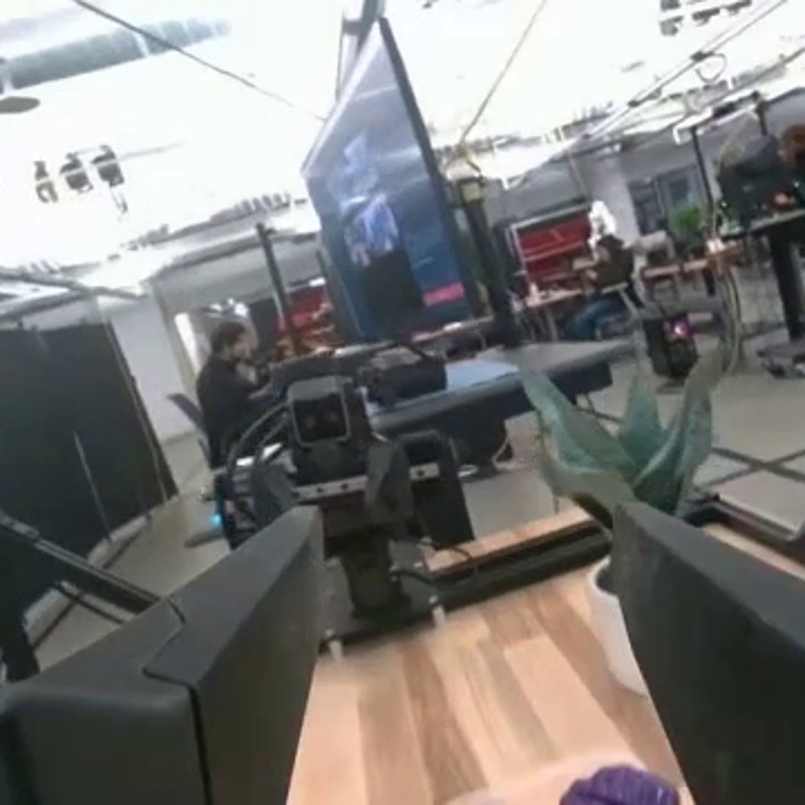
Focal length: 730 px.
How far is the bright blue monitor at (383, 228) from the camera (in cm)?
123.0
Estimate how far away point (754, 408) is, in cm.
441.5
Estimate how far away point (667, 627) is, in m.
0.088
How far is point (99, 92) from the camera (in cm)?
443.6
